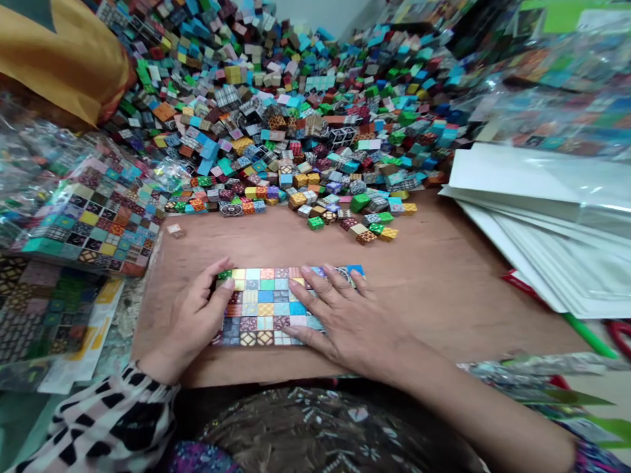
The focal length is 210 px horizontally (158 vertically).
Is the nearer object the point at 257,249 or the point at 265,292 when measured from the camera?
the point at 265,292

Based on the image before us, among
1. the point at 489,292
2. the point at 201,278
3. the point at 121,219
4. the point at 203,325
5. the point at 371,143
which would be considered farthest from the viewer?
the point at 371,143

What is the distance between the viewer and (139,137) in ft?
1.207

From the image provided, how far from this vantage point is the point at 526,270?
1.117ft

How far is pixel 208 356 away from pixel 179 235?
0.244 meters

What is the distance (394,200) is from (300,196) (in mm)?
164

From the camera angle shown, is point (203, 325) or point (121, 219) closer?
point (203, 325)

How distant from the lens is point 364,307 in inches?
9.87

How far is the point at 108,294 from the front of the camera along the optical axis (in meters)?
0.254

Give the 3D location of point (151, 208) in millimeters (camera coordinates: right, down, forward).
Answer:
(-284, -66, 313)

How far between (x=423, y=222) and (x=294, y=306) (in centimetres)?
28.6

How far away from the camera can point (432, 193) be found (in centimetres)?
44.6

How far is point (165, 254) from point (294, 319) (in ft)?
0.812

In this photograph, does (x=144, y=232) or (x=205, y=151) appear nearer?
(x=144, y=232)

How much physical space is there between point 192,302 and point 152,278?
132mm

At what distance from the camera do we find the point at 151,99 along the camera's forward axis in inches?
15.98

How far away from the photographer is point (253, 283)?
273 mm

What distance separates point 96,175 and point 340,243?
374mm

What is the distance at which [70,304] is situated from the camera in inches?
8.16

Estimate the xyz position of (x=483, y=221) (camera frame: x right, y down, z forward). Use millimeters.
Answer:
(244, -29, 378)

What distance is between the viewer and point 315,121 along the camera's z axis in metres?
0.381

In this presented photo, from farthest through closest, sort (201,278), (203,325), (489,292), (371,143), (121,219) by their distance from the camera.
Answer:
(371,143), (489,292), (121,219), (201,278), (203,325)

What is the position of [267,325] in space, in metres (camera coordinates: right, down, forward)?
(-0.058, 0.143, 0.244)
